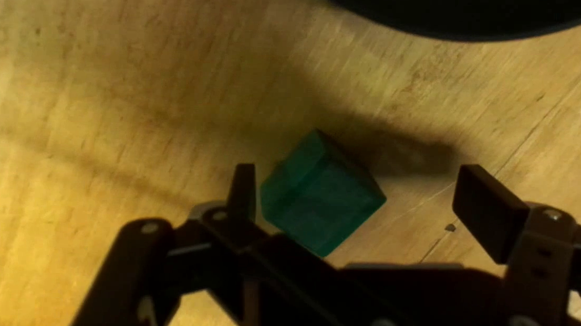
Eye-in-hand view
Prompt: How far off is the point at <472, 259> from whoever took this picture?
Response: Around 0.200 meters

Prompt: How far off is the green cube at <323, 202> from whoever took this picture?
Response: Around 0.147 meters

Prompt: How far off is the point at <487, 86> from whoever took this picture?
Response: Around 0.165 meters

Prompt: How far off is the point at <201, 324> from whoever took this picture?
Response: Around 0.212 meters

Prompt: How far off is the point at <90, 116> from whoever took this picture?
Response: Around 0.160 meters

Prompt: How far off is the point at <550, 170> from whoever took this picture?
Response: Around 0.182 meters

